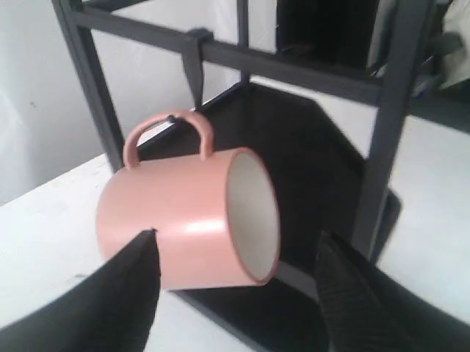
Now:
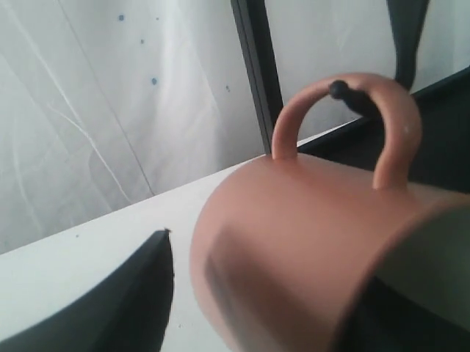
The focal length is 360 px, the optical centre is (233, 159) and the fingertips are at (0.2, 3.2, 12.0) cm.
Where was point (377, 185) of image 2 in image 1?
[203, 159]
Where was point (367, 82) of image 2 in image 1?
[183, 113]
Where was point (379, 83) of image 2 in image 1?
[188, 114]
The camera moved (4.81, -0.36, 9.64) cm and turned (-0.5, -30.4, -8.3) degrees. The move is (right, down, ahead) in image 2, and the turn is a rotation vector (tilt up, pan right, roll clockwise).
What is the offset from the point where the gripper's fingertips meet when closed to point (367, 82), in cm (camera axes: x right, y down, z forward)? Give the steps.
In image 1: (183, 113)
Lens distortion: small
With the camera's turn undone = (183, 113) rotated by (0.5, 30.4, 8.3) degrees = (390, 114)
Parallax in y = 114 − 82 = 32 px
Pixels from centre = 114 − 159 = -45 px
Depth = (focal length × move down − pixels from centre × move ahead) / parallax = (360 × (-0.36) − (-45) × 9.64) / 32 = (-129.6 − (-433.8)) / 32 = 304.2 / 32 = 9.5 cm
Right of the camera = (x − centre x) × depth / focal length = (367 − 233) × 9.5 / 360 = 3.5 cm
Down from the camera = (y − centre y) × depth / focal length = (82 − 159) × 9.5 / 360 = -2.0 cm
From the fingertips = (right, down, depth) − fingertips = (3.5, -2.0, 9.5) − (0.2, 3.2, 12.0) = (3.3, -5.2, -2.5) cm
Between the fingers? no
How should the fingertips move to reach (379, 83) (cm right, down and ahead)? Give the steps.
In image 1: (188, 114)
Lens distortion: small
With the camera's turn undone = (188, 114) rotated by (0.5, 30.4, 8.3) degrees = (395, 115)
Parallax in y = 115 − 83 = 32 px
Pixels from centre = 115 − 159 = -44 px
Depth = (focal length × move down − pixels from centre × move ahead) / parallax = (360 × (-0.36) − (-44) × 9.64) / 32 = (-129.6 − (-424.16)) / 32 = 294.56 / 32 = 9.2 cm
Right of the camera = (x − centre x) × depth / focal length = (379 − 233) × 9.2 / 360 = 3.7 cm
Down from the camera = (y − centre y) × depth / focal length = (83 − 159) × 9.2 / 360 = -1.9 cm
From the fingertips = (right, down, depth) − fingertips = (3.7, -1.9, 9.2) − (0.2, 3.2, 12.0) = (3.5, -5.1, -2.8) cm
Between the fingers? no
